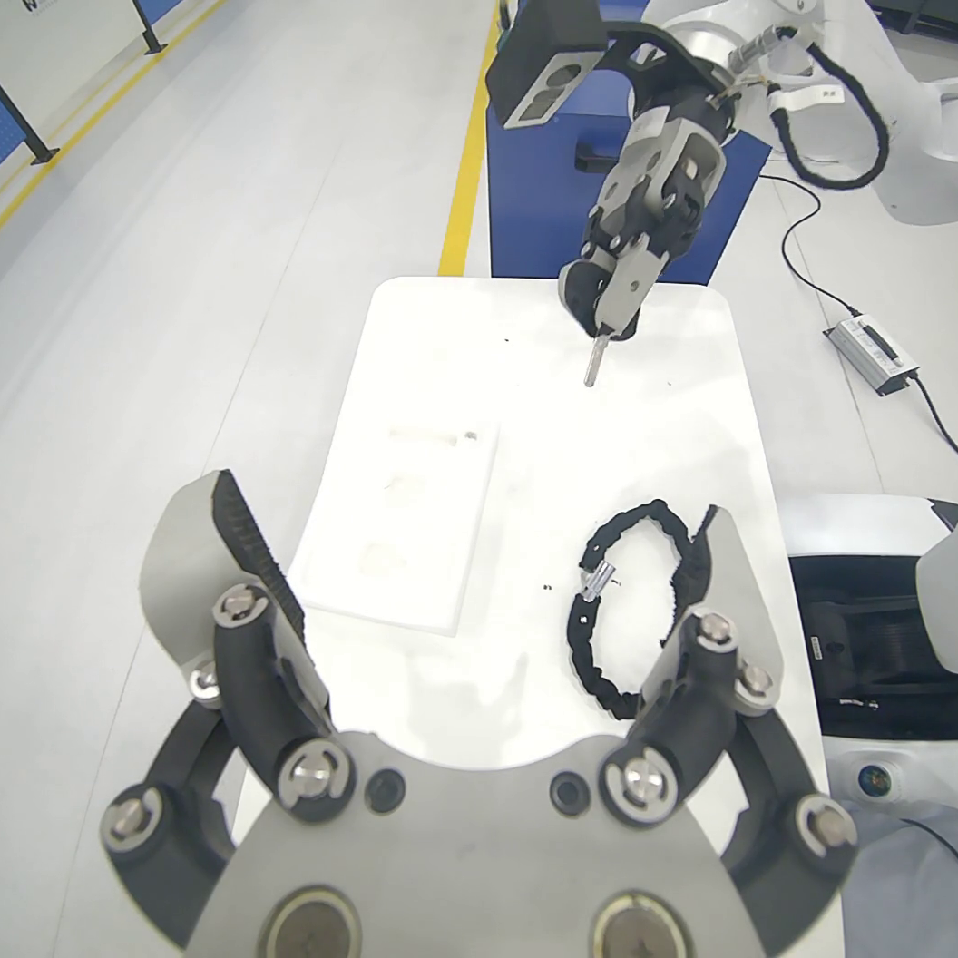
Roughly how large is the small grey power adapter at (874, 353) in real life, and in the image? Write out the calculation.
Real span ≈ 28.7 cm
Endpoints: (844, 320), (905, 387)
Apparent span = √((905 − 844)² + (387 − 320)²) = 91 px
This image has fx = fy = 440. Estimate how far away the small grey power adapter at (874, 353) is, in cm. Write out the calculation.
Distance = focal length × real span ÷ apparent span = 440 × 28.7 ÷ 91 = 138.8 cm
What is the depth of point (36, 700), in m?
1.041
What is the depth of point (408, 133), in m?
2.127
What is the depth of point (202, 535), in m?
0.087
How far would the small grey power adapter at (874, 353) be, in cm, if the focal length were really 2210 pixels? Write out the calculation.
Distance = focal length × real span ÷ apparent span = 2210 × 28.7 ÷ 91 = 697.0 cm
